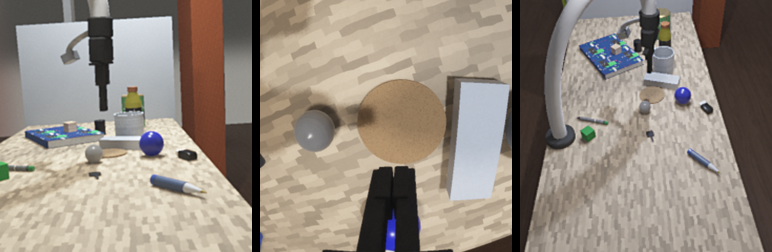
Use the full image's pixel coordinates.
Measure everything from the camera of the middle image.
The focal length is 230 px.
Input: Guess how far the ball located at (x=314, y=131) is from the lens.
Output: Somewhere near 197 millimetres.
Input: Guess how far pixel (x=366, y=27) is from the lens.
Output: Somewhere near 200 millimetres.
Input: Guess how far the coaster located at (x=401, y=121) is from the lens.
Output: Somewhere near 224 millimetres.
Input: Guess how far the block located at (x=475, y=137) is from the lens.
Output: Somewhere near 203 millimetres.
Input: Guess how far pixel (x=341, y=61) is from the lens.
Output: Somewhere near 212 millimetres.
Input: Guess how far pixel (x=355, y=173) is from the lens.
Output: Somewhere near 252 millimetres.
